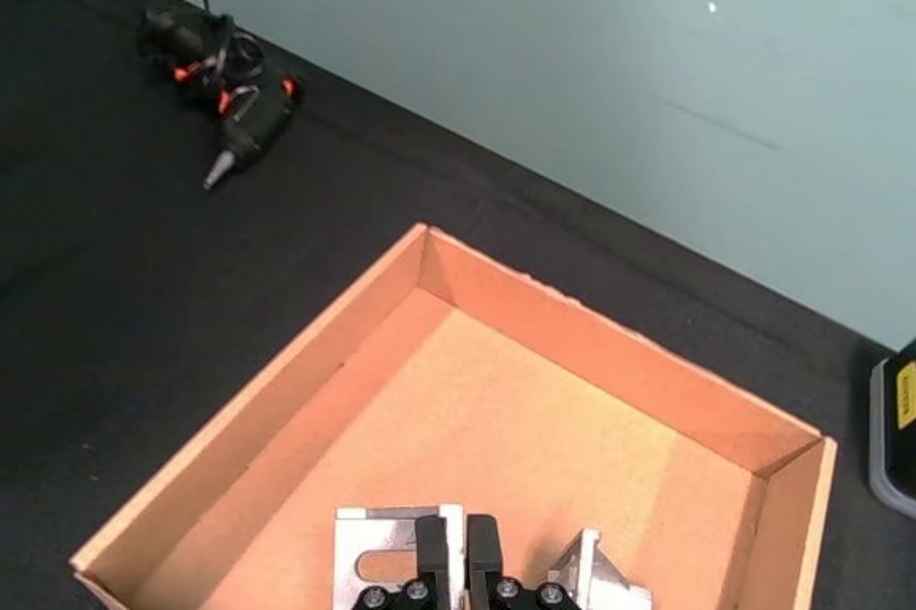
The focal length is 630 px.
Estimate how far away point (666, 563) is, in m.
0.248
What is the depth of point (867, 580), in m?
0.257
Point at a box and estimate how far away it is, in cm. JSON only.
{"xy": [452, 381], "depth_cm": 29.1}
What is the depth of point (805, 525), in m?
0.227
